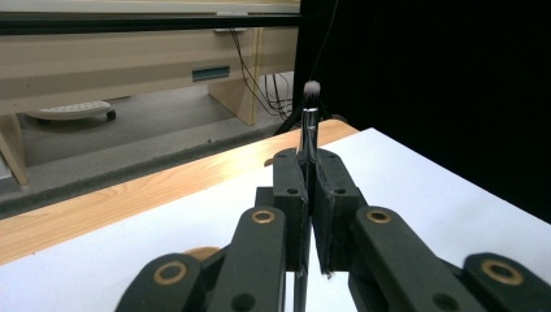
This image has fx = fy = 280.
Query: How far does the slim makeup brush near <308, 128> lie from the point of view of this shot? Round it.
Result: 9cm.
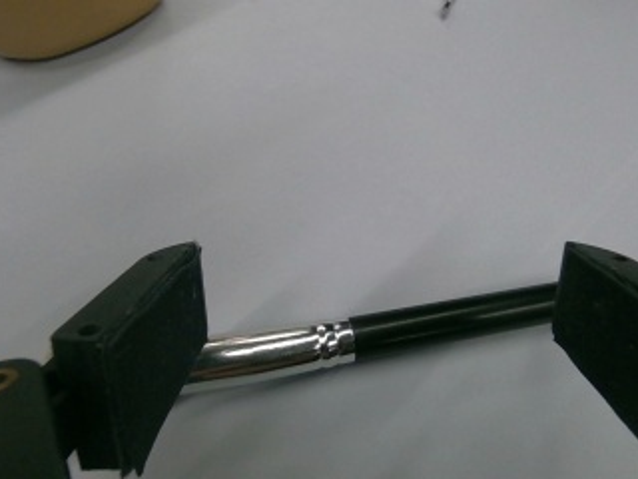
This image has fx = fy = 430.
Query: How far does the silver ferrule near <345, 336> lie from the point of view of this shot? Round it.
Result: 12cm.
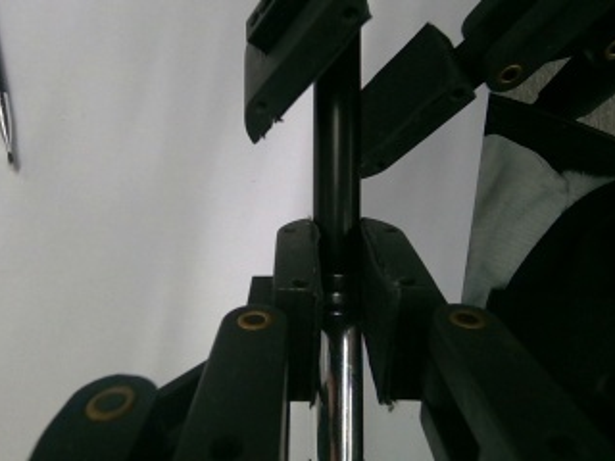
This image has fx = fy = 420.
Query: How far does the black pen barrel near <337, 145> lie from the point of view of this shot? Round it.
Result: 9cm.
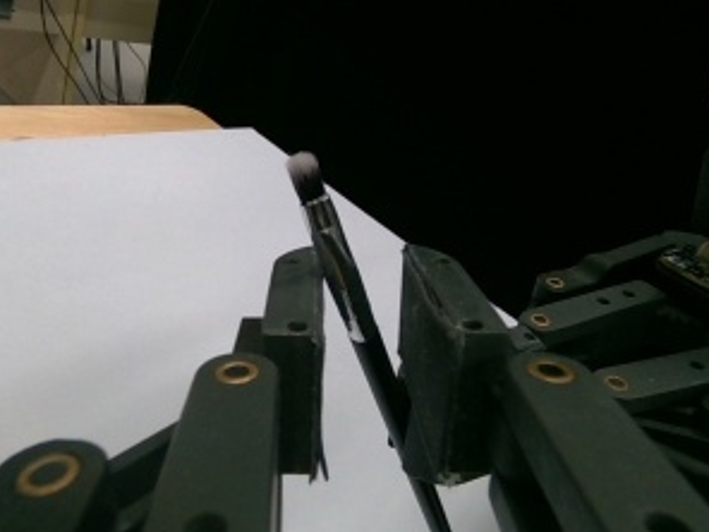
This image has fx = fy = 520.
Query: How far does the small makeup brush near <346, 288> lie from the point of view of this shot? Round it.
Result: 9cm.
